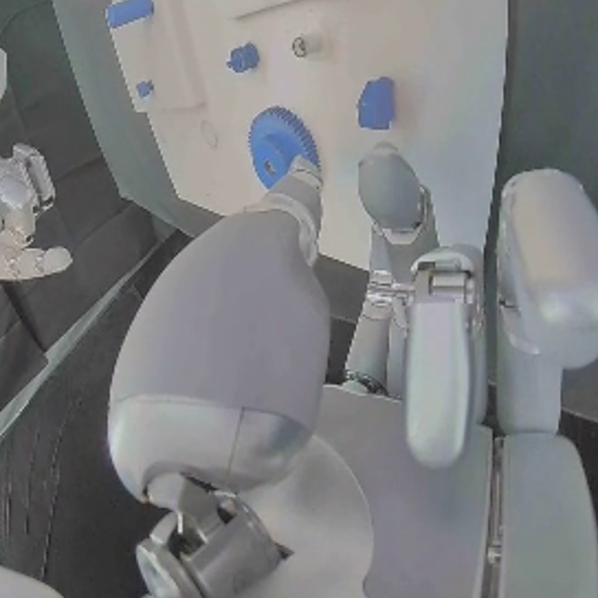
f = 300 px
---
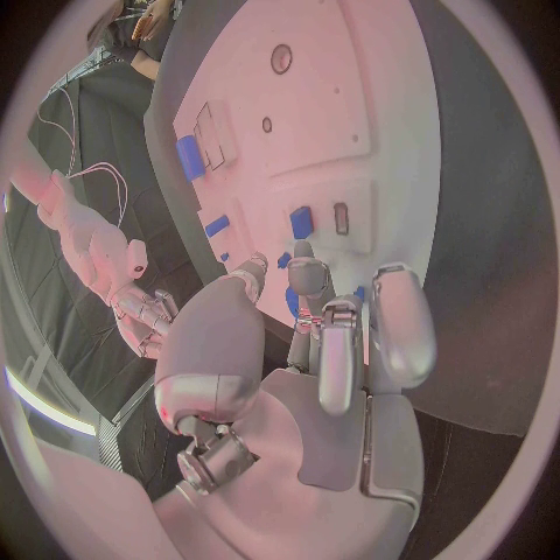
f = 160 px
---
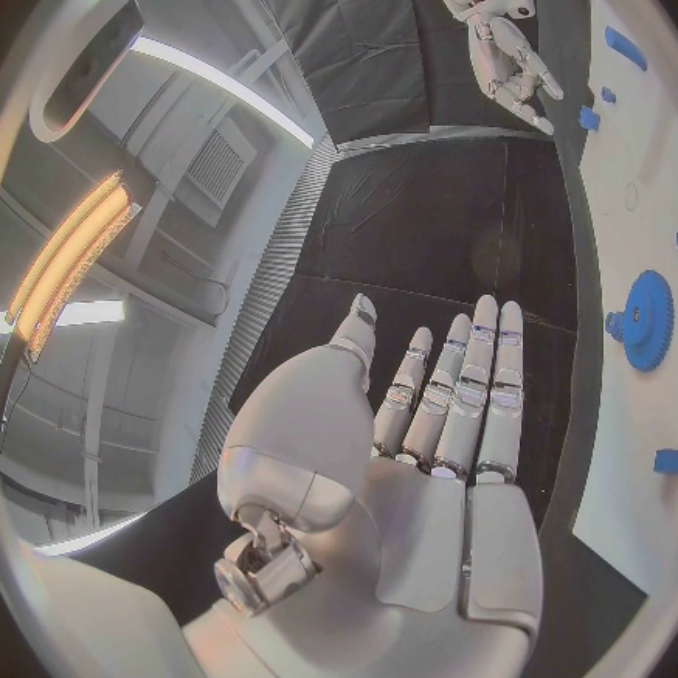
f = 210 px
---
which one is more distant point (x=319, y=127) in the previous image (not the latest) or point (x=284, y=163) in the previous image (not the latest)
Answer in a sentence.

Of point (x=319, y=127) in the previous image (not the latest) and point (x=284, y=163) in the previous image (not the latest), the camera is farther from point (x=284, y=163) in the previous image (not the latest).

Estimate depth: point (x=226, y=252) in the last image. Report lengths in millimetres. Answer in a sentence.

From the lens, point (x=226, y=252) in the last image is about 1780 millimeters away.

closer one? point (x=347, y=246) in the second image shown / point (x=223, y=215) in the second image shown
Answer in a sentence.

Between point (x=347, y=246) in the second image shown and point (x=223, y=215) in the second image shown, the one closer to the camera is point (x=347, y=246) in the second image shown.

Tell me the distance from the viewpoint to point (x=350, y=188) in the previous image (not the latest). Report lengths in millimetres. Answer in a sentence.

The image puts point (x=350, y=188) in the previous image (not the latest) at a depth of 110 millimeters.

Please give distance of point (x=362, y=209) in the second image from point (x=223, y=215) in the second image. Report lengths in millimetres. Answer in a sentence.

Measured in 3D, the distance from point (x=362, y=209) in the second image to point (x=223, y=215) in the second image is 211 millimeters.

